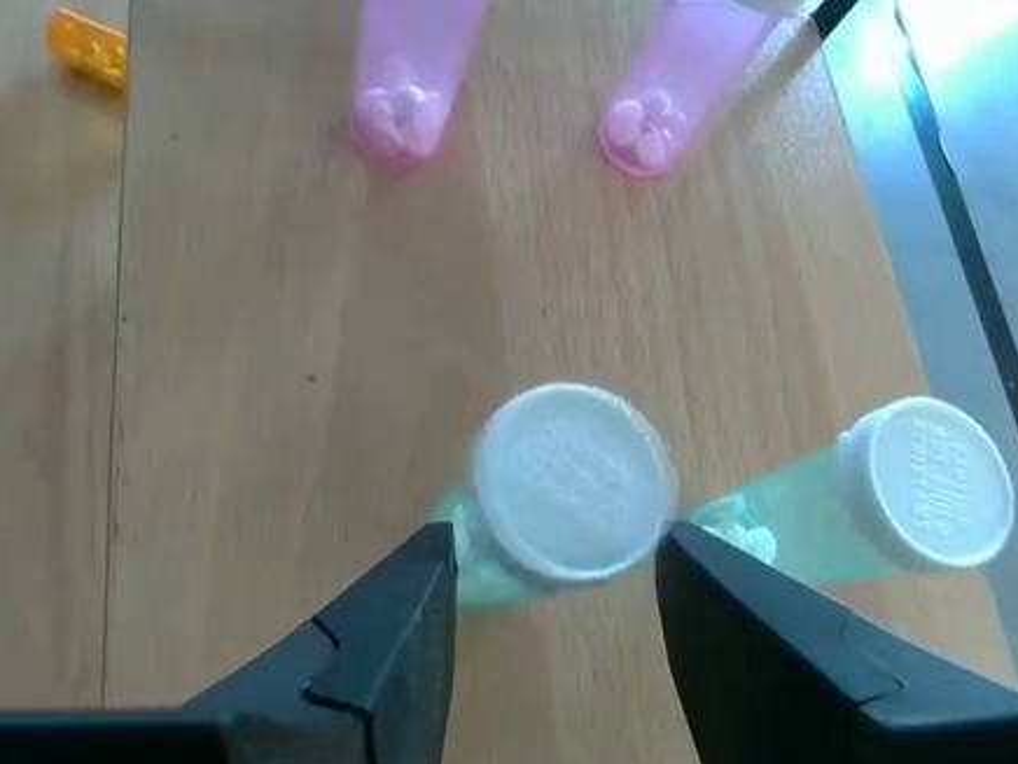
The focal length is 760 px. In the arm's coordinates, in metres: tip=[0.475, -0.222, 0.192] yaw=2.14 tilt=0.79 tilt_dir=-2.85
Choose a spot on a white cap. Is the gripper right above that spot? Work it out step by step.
White cap: at (570, 468)
Going straight down, the gripper lands at: (569, 549)
Gap right in the picture: about -0.005 m
Gap up in the picture: about 0.008 m
Picture right, in the arm's axes = (cos(yaw), sin(yaw)) = (cos(2.14), sin(2.14)) = (-0.539, 0.842)
Picture up, in the arm's axes = (-sin(yaw), cos(yaw)) = (-0.842, -0.539)
Move = gap right * picture right + gap up * picture up = -0.005 * (-0.539, 0.842) + 0.008 * (-0.842, -0.539) = (-0.004, -0.009) m
New position = tip + move = (0.475, -0.222) + (-0.004, -0.009) = (0.471, -0.231) m
Length of the move = sqrt((-0.004)^2 + (-0.009)^2) = 0.010 m
Lined up (within 0.02 m)? 0.010 < 0.02, so yes
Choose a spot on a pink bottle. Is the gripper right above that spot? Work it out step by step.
Pink bottle: at (710, 33)
Going straight down, the gripper lands at: (569, 549)
Gap right in the picture: about 0.037 m
Gap up in the picture: about 0.113 m
Picture right, in the arm's axes = (cos(yaw), sin(yaw)) = (cos(2.14), sin(2.14)) = (-0.539, 0.842)
Picture up, in the arm's axes = (-sin(yaw), cos(yaw)) = (-0.842, -0.539)
Move = gap right * picture right + gap up * picture up = 0.037 * (-0.539, 0.842) + 0.113 * (-0.842, -0.539) = (-0.115, -0.030) m
New position = tip + move = (0.475, -0.222) + (-0.115, -0.030) = (0.360, -0.252) m
Length of the move = sqrt((-0.115)^2 + (-0.030)^2) = 0.119 m
Lined up (within 0.02 m)? 0.119 >= 0.02, so no
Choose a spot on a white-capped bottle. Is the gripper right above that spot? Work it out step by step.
White-capped bottle: at (893, 503)
Going straight down, the gripper lands at: (569, 549)
Gap right in the picture: about 0.046 m
Gap up in the picture: about 0.006 m
Picture right, in the arm's axes = (cos(yaw), sin(yaw)) = (cos(2.14), sin(2.14)) = (-0.539, 0.842)
Picture up, in the arm's axes = (-sin(yaw), cos(yaw)) = (-0.842, -0.539)
Move = gap right * picture right + gap up * picture up = 0.046 * (-0.539, 0.842) + 0.006 * (-0.842, -0.539) = (-0.030, 0.035) m
New position = tip + move = (0.475, -0.222) + (-0.030, 0.035) = (0.445, -0.187) m
Length of the move = sqrt((-0.030)^2 + 0.035^2) = 0.046 m
Lined up (within 0.02 m)? 0.046 >= 0.02, so no
